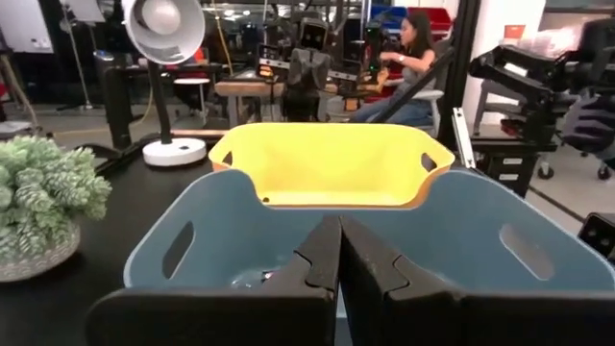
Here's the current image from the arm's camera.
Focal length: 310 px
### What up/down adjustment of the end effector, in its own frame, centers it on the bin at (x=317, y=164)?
The gripper should go 10.0 centimeters down.

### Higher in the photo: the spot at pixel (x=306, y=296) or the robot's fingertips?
In the photo, the robot's fingertips appear higher than the spot at pixel (x=306, y=296).

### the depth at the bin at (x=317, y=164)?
Somewhere near 51.0 centimeters.

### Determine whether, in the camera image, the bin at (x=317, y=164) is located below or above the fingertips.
In the camera image, the bin at (x=317, y=164) is above the fingertips.

